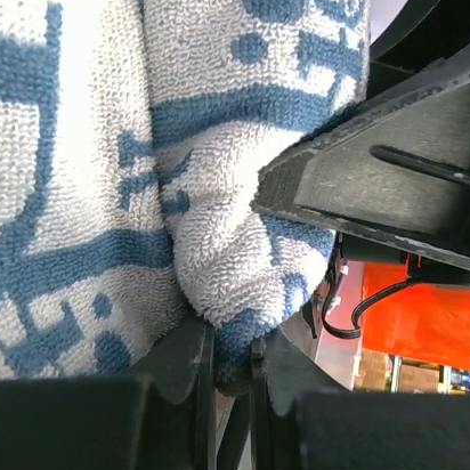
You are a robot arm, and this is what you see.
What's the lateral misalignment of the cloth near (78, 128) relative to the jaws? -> 3.1 centimeters left
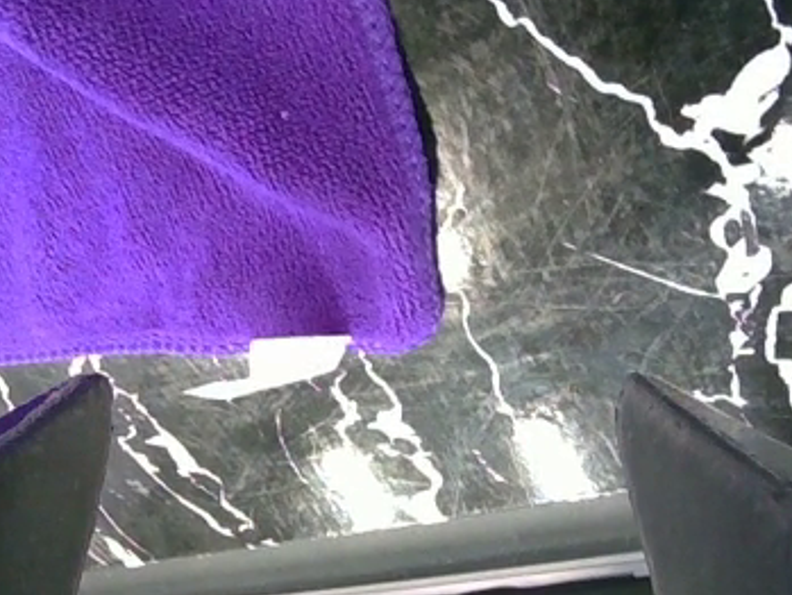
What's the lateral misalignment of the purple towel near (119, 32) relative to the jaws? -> 4.4 centimeters left
